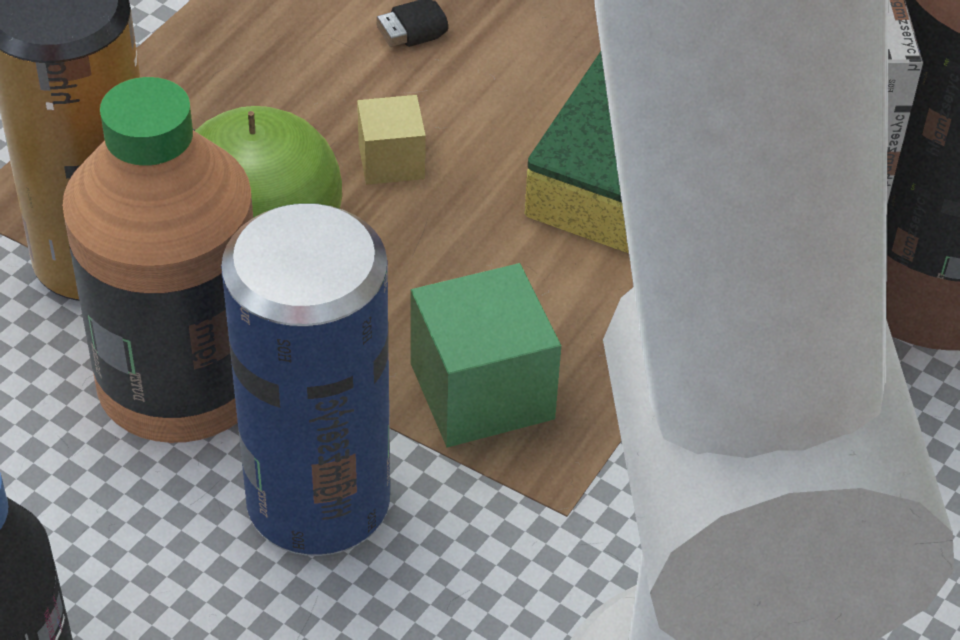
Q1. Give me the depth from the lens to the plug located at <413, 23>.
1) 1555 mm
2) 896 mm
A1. 2)

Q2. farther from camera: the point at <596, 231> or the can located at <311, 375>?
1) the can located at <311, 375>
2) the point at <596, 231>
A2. 2)

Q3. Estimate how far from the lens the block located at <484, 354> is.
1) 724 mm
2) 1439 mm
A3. 1)

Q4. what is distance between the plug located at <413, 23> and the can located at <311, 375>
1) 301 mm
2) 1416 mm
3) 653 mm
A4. 1)

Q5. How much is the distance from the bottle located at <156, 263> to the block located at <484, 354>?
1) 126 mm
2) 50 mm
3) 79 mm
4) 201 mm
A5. 1)

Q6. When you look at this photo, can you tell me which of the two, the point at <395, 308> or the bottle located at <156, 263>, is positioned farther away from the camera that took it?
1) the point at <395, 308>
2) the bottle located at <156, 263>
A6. 1)

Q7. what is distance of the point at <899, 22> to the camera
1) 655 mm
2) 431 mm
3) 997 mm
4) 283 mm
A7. 1)

